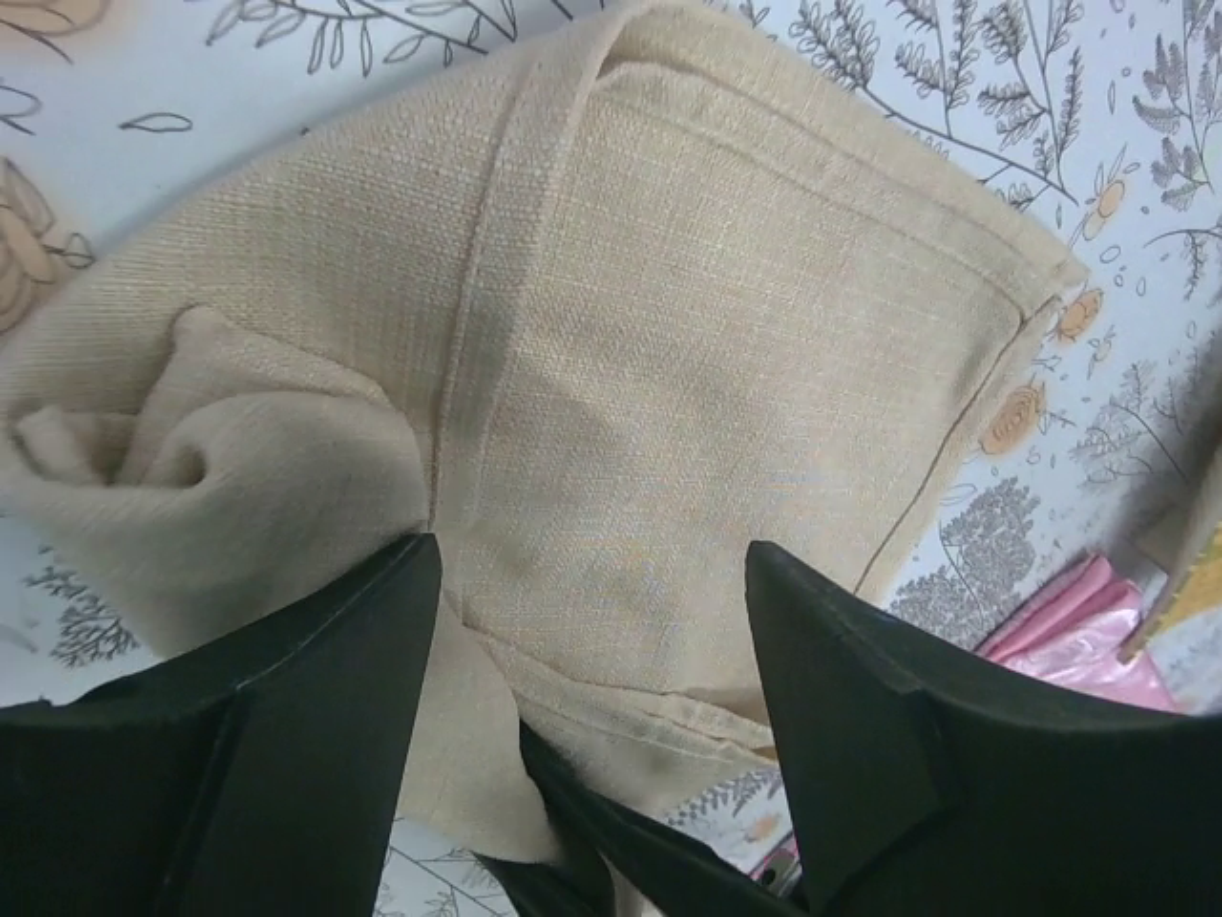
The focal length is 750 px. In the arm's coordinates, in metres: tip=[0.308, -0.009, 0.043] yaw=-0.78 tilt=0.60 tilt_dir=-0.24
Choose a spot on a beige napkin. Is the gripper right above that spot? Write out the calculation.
Beige napkin: pixel (726, 344)
Where the gripper would land: (537, 496)
Error right in the picture ≈ 0.048 m
Error up in the picture ≈ 0.027 m
Picture right, in the arm's axes = (cos(yaw), sin(yaw)) = (cos(-0.78), sin(-0.78)) = (0.711, -0.703)
Picture up, in the arm's axes = (-sin(yaw), cos(yaw)) = (0.703, 0.711)
Move = error right × picture right + error up × picture up = 0.048 × (0.711, -0.703) + 0.027 × (0.703, 0.711) = (0.053, -0.015) m
Target = tip + move = (0.308, -0.009) + (0.053, -0.015) = (0.361, -0.024) m
Length of the move = √(0.053² + (-0.015)²) = 0.055 m
Lined up (within 0.02 m)? 0.055 ≥ 0.02, so no
